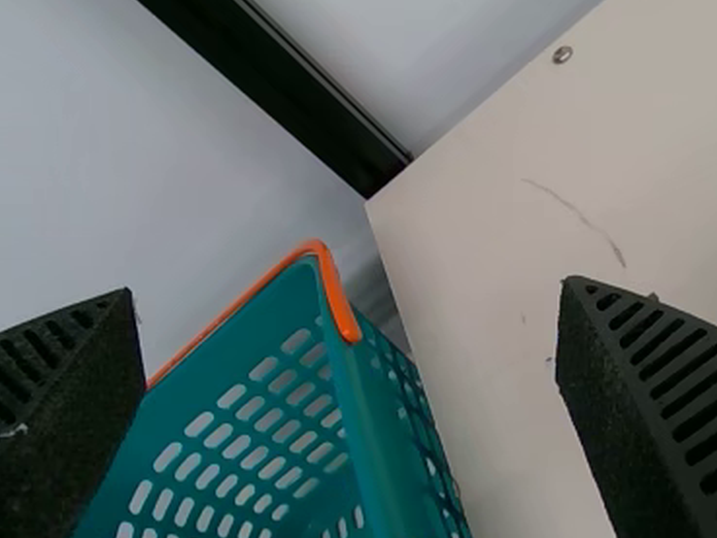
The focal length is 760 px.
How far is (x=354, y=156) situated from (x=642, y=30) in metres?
0.20

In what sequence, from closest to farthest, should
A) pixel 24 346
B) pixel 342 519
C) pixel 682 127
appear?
1. pixel 24 346
2. pixel 682 127
3. pixel 342 519

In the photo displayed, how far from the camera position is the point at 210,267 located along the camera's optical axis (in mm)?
621

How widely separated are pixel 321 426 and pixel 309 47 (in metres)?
0.27

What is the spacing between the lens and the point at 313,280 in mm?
466

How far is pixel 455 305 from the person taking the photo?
0.42 metres

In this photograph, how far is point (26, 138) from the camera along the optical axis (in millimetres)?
529

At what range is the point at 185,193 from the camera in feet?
1.89

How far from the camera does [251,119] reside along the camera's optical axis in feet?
1.80

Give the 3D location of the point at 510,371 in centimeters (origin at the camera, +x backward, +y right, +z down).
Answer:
(-37.3, 7.6, 5.1)

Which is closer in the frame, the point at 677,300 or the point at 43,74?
the point at 677,300

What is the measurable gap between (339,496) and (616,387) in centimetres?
51.8

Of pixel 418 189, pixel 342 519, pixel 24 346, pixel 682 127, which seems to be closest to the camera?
pixel 24 346

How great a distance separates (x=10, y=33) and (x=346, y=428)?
13.22 inches

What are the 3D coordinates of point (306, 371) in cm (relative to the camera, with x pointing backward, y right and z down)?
(-53.1, -3.6, 7.2)

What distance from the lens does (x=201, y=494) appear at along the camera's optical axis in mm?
563

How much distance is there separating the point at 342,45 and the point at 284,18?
43mm

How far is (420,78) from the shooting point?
1.789 feet

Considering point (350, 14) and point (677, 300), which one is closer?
point (677, 300)

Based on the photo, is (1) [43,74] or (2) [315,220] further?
(2) [315,220]

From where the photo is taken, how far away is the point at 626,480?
0.10 metres

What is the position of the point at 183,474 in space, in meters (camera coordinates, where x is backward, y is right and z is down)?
(-0.555, -0.127, 0.151)

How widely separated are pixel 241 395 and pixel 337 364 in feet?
0.63
